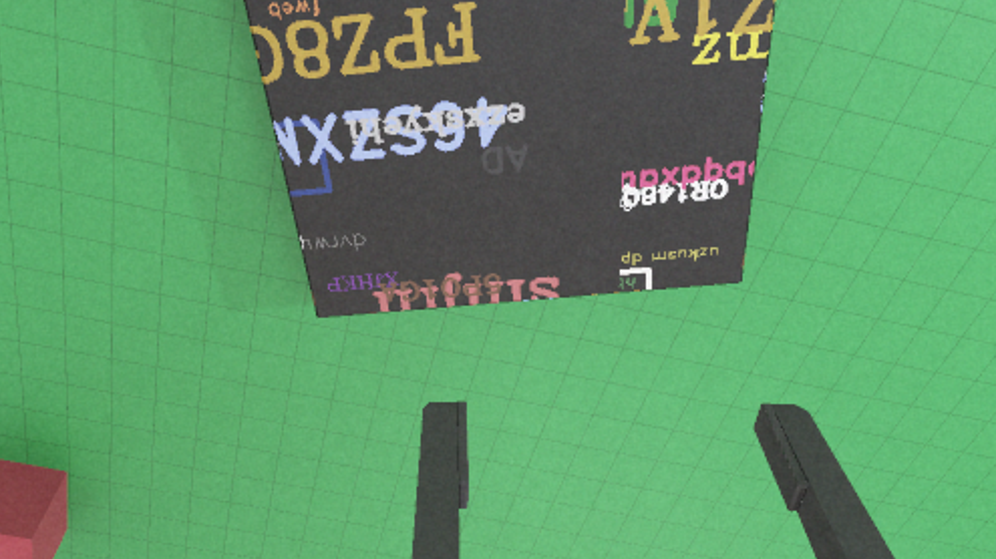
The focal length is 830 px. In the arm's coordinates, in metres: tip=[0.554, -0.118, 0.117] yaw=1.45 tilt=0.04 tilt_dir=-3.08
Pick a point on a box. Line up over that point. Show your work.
Box: at (514, 131)
Spot straight below the gripper: (539, 120)
Error right in the picture: about -0.006 m
Error up in the picture: about -0.003 m
Picture right, in the arm's axes = (cos(yaw), sin(yaw)) = (cos(1.45), sin(1.45)) = (0.121, 0.993)
Picture up, in the arm's axes = (-sin(yaw), cos(yaw)) = (-0.993, 0.121)
Move = error right * picture right + error up * picture up = -0.006 * (0.121, 0.993) + (-0.003) * (-0.993, 0.121) = (0.002, -0.006) m
New position = tip + move = (0.554, -0.118) + (0.002, -0.006) = (0.556, -0.124) m
Length of the move = sqrt(0.002^2 + (-0.006)^2) = 0.006 m
Lined up before the move (within 0.02 m)? 0.006 < 0.02, so yes
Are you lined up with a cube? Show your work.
Cube: at (1, 525)
Spot straight below the gripper: (539, 120)
Error right in the picture: about -0.160 m
Error up in the picture: about -0.133 m
Picture right, in the arm's axes = (cos(yaw), sin(yaw)) = (cos(1.45), sin(1.45)) = (0.121, 0.993)
Picture up, in the arm's axes = (-sin(yaw), cos(yaw)) = (-0.993, 0.121)
Move = error right * picture right + error up * picture up = -0.160 * (0.121, 0.993) + (-0.133) * (-0.993, 0.121) = (0.113, -0.175) m
New position = tip + move = (0.554, -0.118) + (0.113, -0.175) = (0.667, -0.293) m
Length of the move = sqrt(0.113^2 + (-0.175)^2) = 0.208 m
Lined up (within 0.02 m)? 0.208 >= 0.02, so no
